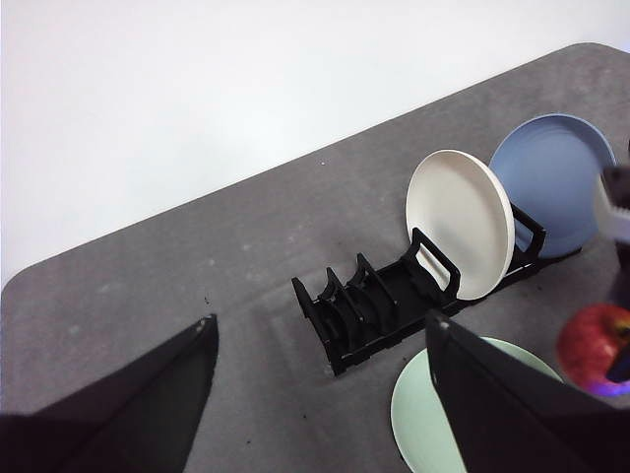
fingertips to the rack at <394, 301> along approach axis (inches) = 15.1
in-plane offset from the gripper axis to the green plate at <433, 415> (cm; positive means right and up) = 12.9, -30.6
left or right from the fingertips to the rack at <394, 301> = right
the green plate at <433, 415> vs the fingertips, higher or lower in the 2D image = lower
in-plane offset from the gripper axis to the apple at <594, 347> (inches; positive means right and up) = 8.4, -5.2
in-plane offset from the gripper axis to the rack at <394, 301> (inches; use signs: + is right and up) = 3.5, -7.9
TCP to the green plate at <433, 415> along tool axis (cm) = 30.3
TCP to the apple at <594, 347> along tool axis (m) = 0.185
